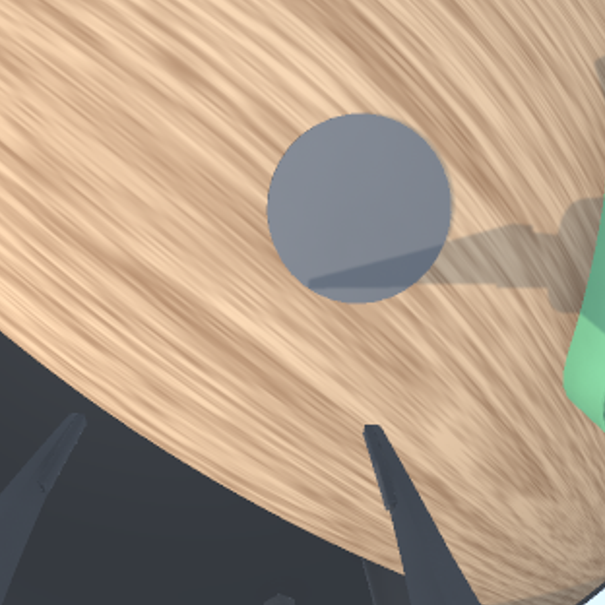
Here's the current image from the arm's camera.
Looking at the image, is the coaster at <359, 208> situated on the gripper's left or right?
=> right
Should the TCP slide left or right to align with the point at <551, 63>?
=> right
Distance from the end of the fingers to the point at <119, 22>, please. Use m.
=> 0.183
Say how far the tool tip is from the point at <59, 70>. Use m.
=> 0.179
